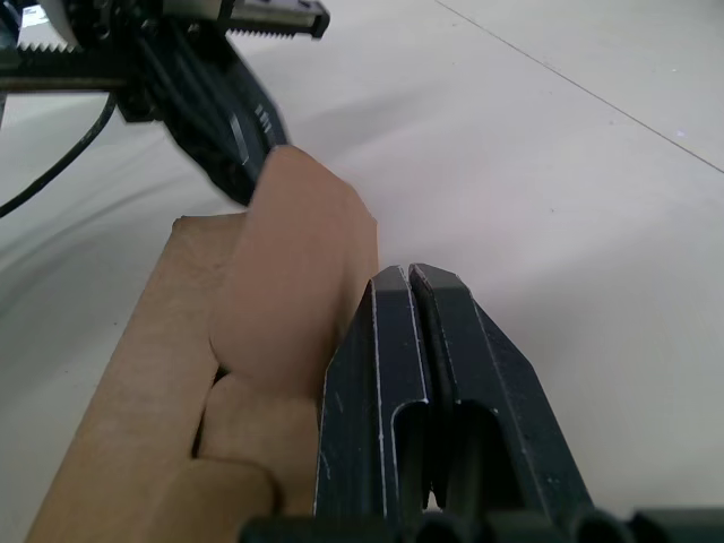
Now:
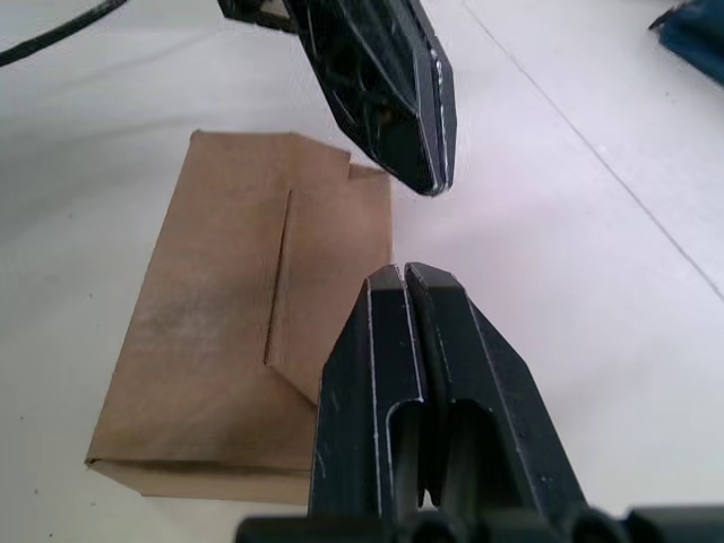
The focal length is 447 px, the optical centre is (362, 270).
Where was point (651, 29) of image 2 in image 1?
out of view
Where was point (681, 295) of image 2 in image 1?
out of view
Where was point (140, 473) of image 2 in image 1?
out of view
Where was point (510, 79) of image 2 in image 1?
[539, 94]
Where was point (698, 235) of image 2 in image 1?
out of view
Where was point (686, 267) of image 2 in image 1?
out of view
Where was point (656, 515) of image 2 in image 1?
on the gripper
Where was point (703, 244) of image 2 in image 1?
out of view
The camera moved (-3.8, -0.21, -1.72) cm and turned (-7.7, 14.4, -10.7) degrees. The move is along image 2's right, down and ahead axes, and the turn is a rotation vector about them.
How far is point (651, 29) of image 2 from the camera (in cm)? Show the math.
In image 1: out of view, so can't triangulate
Estimated depth ≈ 38.3 cm
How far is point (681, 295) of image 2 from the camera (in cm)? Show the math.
In image 1: out of view, so can't triangulate
Estimated depth ≈ 22.6 cm
